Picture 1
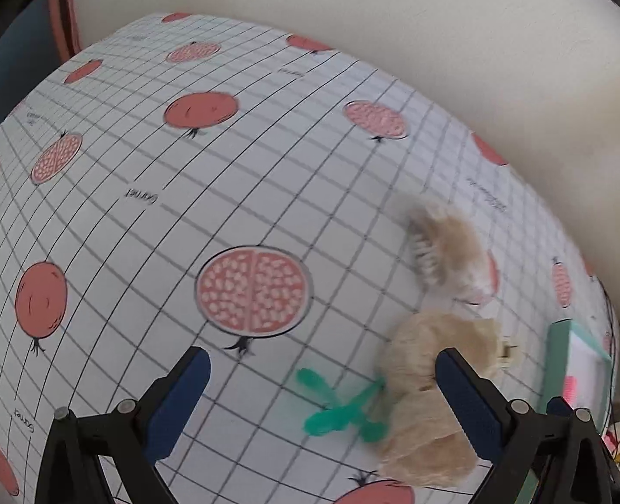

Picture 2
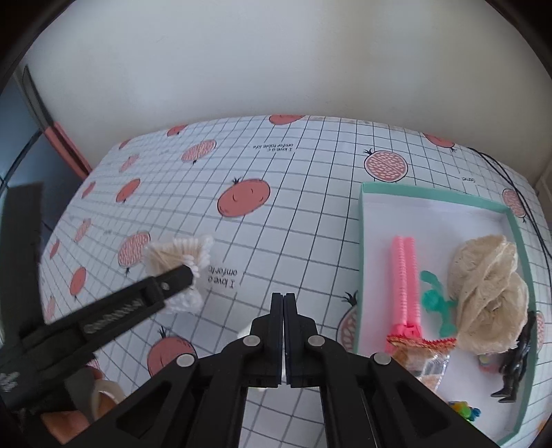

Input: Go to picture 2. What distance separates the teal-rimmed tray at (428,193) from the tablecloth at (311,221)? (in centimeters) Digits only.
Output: 14.2
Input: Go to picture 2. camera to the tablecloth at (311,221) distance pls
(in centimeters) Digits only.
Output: 23.1
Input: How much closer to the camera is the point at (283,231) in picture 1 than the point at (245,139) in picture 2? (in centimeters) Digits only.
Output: 16.0
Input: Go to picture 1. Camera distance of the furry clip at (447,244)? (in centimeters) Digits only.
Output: 17.7
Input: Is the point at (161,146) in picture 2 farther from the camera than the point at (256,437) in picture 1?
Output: Yes.
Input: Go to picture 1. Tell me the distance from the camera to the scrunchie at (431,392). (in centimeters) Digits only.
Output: 12.0
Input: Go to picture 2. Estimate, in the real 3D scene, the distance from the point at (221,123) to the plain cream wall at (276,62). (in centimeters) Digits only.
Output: 18.0
